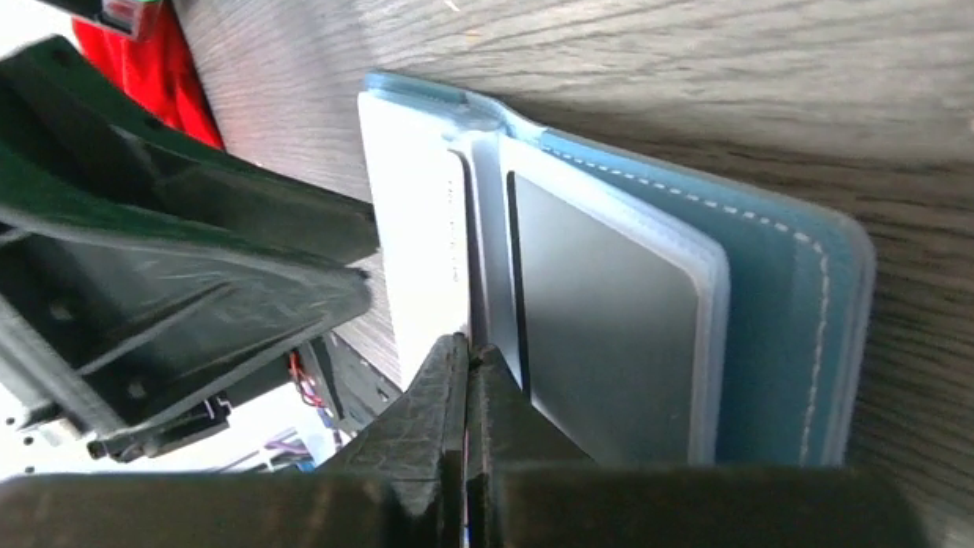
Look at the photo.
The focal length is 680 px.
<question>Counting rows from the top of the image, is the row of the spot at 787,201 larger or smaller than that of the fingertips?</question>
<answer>smaller</answer>
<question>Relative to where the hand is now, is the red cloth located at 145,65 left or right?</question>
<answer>left</answer>
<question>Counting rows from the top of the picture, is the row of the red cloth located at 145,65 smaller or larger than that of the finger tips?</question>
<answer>smaller</answer>
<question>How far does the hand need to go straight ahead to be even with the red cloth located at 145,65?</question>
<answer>0.307m</answer>
